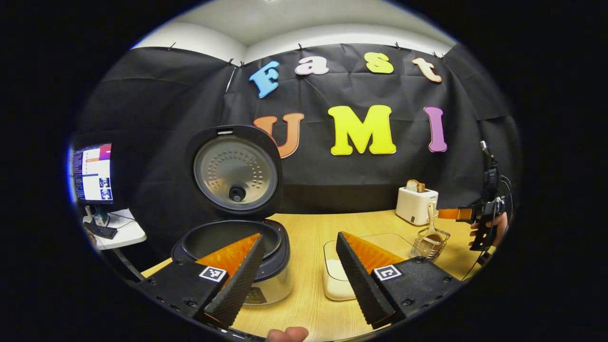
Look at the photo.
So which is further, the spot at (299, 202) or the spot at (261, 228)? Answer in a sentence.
Measured from the camera, the farther of the spot at (299, 202) and the spot at (261, 228) is the spot at (299, 202).
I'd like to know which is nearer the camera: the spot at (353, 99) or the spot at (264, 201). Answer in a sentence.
Of the spot at (353, 99) and the spot at (264, 201), the camera is closer to the spot at (264, 201).
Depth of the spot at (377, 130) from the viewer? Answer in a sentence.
The range from the camera to the spot at (377, 130) is 64.8 centimeters.
